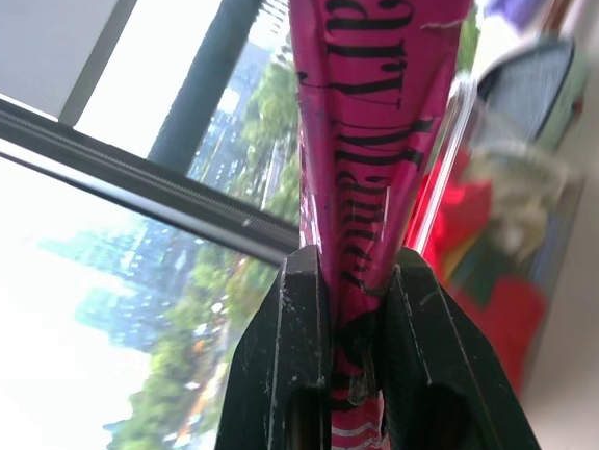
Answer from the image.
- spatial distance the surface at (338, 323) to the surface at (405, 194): 0.027 m
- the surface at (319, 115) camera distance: 0.058 m
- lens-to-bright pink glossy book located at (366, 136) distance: 0.058 m
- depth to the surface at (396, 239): 0.064 m
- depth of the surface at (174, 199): 0.733 m
